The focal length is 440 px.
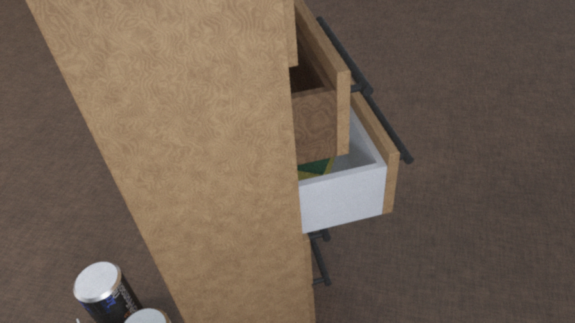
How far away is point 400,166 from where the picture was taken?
909 millimetres

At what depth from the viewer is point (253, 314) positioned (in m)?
0.572

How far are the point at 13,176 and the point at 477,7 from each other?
1371 millimetres

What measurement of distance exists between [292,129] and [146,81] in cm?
12.6

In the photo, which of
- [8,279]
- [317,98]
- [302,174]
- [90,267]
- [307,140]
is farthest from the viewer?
[8,279]

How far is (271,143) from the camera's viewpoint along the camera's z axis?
38.6 cm

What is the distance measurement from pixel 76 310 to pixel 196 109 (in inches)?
21.63

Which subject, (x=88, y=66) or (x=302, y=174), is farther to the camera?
(x=302, y=174)

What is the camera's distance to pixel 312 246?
0.704 m

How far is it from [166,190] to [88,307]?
1.069 feet

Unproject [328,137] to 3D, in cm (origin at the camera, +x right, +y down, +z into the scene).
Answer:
(3.9, -2.3, 42.4)

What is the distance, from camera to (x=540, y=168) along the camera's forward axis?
2.869 feet

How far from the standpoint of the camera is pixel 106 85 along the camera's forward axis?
0.314 metres

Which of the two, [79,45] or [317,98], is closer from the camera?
[79,45]

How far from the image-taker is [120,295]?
627mm

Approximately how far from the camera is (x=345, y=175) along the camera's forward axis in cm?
46.6

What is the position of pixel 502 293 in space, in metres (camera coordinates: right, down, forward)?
(0.336, 0.206, 0.691)

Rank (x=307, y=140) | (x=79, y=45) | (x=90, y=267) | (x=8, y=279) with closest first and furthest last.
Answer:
1. (x=79, y=45)
2. (x=307, y=140)
3. (x=90, y=267)
4. (x=8, y=279)

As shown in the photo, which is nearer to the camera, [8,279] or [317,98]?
[317,98]

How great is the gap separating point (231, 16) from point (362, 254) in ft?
1.816

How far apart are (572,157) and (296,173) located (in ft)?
2.409

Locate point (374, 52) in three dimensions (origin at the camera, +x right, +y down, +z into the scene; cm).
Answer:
(24.4, -30.7, 124.2)

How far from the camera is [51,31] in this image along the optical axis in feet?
0.920
